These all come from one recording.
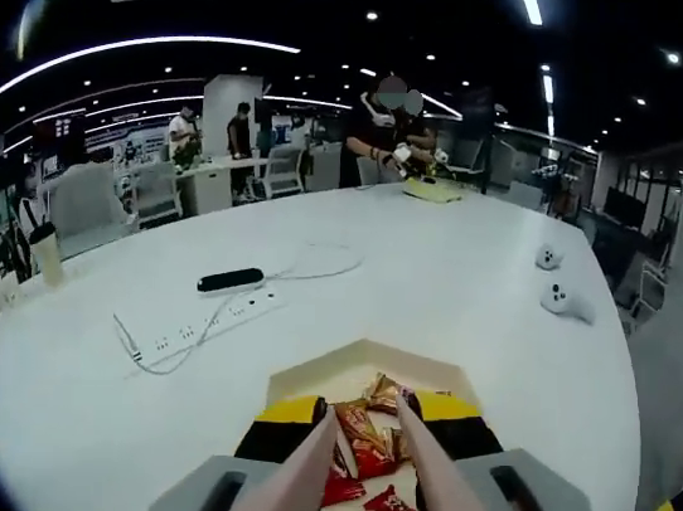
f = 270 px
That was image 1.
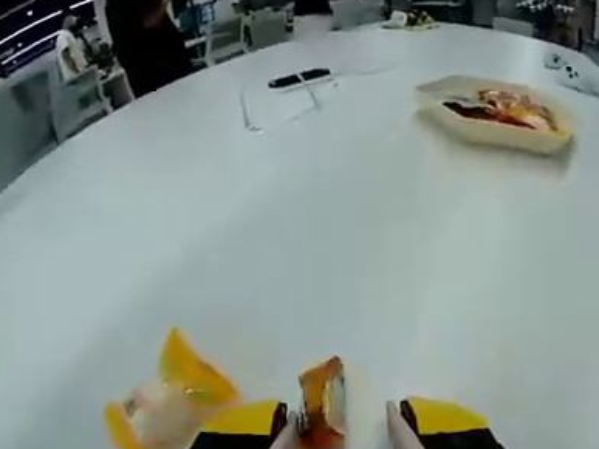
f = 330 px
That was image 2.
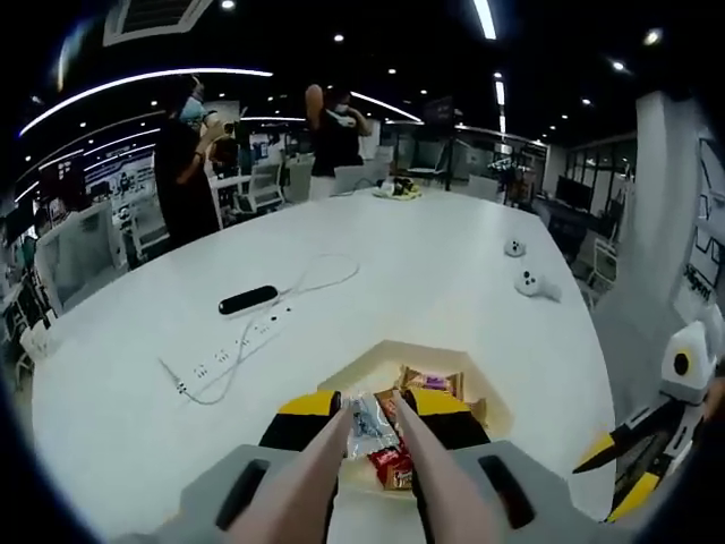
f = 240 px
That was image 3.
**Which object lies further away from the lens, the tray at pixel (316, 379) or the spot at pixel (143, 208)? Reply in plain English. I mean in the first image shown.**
the spot at pixel (143, 208)

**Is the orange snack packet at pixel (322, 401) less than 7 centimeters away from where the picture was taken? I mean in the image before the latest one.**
No.

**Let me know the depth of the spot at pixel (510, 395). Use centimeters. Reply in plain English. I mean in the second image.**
About 11.5 centimeters from the camera.

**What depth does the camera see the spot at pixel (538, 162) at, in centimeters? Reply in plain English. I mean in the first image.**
It's about 382.5 centimeters away.

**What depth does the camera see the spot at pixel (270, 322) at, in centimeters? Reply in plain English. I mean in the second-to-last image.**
The camera is 17.5 centimeters from the spot at pixel (270, 322).

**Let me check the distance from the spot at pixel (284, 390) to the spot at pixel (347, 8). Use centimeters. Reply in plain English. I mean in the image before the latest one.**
They're about 174.2 centimeters apart.

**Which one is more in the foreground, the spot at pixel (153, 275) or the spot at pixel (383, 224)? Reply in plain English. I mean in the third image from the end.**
The spot at pixel (153, 275) is nearer.

